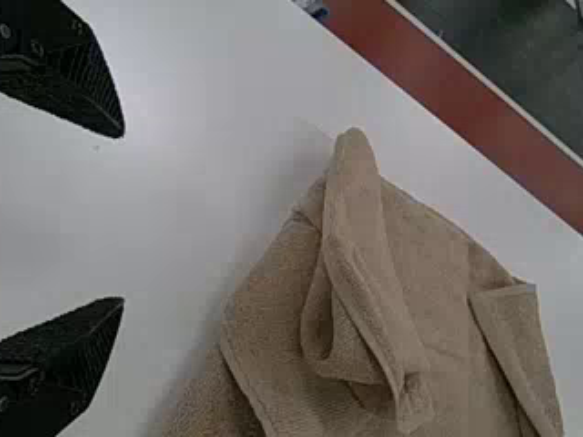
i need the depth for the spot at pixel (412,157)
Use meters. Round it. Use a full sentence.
The camera depth at the spot at pixel (412,157) is 0.49 m.
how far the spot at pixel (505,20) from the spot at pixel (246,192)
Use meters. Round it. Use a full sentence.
The direct distance between the spot at pixel (505,20) and the spot at pixel (246,192) works out to 4.39 m.
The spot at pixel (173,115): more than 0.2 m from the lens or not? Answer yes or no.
Yes.
